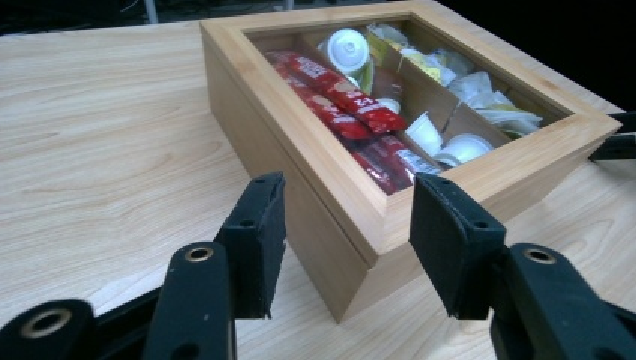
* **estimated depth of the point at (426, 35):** 33cm
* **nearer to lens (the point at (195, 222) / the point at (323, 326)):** the point at (323, 326)
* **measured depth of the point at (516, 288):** 6cm
